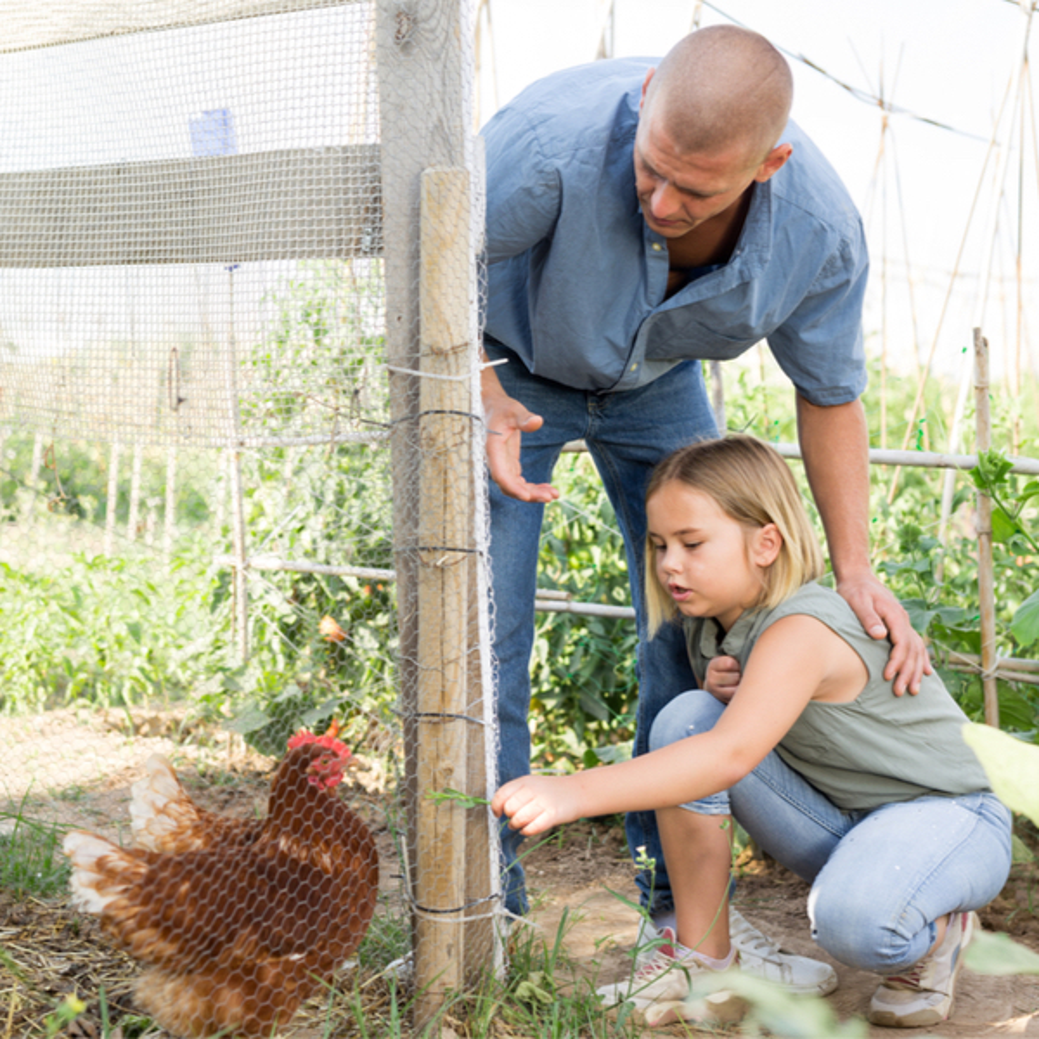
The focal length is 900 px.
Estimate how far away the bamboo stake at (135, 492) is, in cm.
274.1
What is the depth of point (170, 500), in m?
2.834
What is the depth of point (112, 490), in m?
2.795
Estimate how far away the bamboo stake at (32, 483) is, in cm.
263.5
